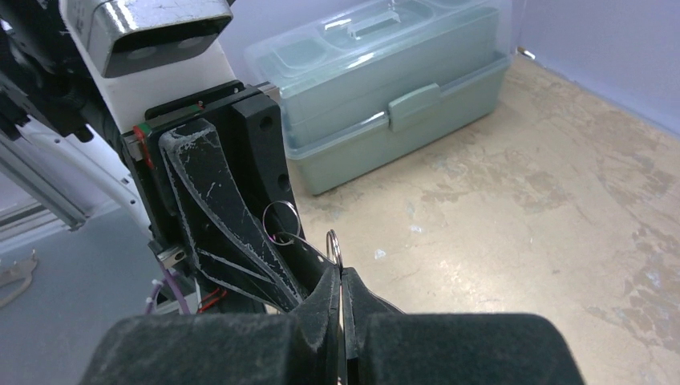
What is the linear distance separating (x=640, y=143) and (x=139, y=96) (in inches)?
28.19

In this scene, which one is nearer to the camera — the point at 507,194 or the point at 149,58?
the point at 149,58

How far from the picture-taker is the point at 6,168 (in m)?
0.558

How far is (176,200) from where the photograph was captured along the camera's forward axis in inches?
6.51

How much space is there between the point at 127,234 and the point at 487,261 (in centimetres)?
61.0

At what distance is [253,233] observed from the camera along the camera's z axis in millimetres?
170

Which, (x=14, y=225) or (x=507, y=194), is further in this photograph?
(x=14, y=225)

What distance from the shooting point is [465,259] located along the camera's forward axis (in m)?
0.486

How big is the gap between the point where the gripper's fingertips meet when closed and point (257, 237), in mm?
48

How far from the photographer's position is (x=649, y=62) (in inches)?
23.19

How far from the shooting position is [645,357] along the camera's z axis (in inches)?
14.66

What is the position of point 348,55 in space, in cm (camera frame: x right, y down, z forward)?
(0.3, -20.0, 49.2)

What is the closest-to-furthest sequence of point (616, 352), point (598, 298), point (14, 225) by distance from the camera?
point (616, 352)
point (598, 298)
point (14, 225)

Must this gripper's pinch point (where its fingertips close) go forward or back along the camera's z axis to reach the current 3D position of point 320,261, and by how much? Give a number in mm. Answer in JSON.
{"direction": "forward", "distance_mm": 34}

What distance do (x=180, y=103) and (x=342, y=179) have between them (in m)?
0.455

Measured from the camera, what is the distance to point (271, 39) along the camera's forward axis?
57.7 centimetres

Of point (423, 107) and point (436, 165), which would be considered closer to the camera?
point (423, 107)

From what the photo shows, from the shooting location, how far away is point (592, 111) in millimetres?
641

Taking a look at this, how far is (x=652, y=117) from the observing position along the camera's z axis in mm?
604

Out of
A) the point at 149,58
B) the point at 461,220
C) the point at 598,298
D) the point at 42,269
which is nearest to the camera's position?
the point at 149,58

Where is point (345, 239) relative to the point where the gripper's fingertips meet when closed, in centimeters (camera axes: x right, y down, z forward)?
(0.0, 4.0, 39.5)

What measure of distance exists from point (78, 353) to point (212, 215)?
0.502 metres

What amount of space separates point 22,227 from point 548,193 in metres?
0.977

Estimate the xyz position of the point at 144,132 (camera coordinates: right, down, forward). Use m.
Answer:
(-0.081, -0.026, 0.139)

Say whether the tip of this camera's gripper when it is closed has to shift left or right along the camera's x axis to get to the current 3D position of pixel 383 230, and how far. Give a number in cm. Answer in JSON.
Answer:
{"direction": "right", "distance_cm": 6.0}

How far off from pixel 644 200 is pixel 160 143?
62.2 cm

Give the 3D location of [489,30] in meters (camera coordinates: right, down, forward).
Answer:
(0.228, -0.265, 0.551)
